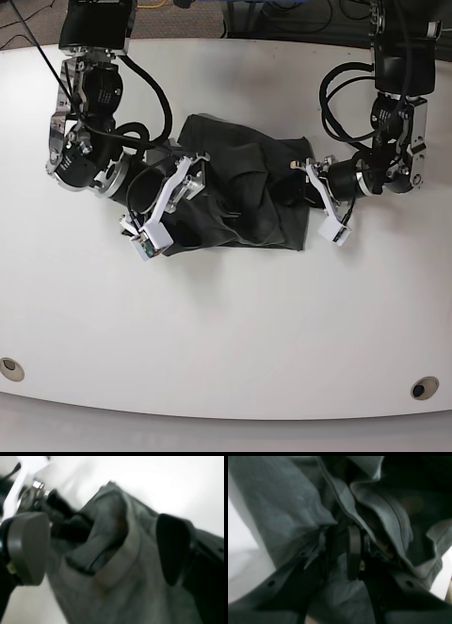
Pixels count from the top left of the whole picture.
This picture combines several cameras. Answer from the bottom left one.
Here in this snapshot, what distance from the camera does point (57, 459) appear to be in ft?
1.29

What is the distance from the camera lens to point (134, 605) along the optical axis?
227mm

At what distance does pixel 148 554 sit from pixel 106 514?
0.09 meters

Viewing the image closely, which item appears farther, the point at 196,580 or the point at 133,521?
the point at 133,521

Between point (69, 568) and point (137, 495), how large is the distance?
0.547 ft

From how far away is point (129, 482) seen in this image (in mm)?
314

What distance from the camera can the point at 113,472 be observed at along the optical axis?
33.3 cm

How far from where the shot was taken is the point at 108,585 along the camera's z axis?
0.785ft

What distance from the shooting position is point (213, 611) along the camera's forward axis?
0.07m

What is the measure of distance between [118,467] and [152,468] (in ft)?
0.22

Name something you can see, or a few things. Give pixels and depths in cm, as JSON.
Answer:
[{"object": "t-shirt", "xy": [119, 584], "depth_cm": 23.9}]

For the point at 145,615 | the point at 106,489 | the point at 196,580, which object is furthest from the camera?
the point at 106,489

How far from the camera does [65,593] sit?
9.97 inches

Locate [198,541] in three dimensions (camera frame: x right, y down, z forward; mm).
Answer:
(36, 1, 74)

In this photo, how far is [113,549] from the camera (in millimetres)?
261

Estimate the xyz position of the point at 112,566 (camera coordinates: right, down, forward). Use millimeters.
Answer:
(0, 37, 245)

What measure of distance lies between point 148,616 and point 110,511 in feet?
0.53

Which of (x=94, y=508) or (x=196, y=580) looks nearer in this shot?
(x=196, y=580)
